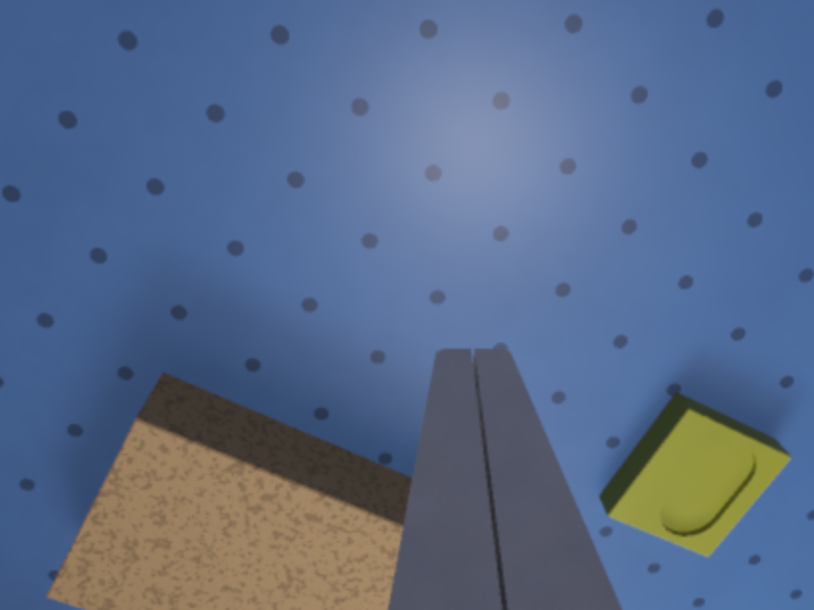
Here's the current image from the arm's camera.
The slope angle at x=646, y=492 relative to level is 0°.
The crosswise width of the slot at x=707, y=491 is 3 cm.
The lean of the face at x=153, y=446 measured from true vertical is 90°.
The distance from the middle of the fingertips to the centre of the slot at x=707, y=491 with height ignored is 22 cm.
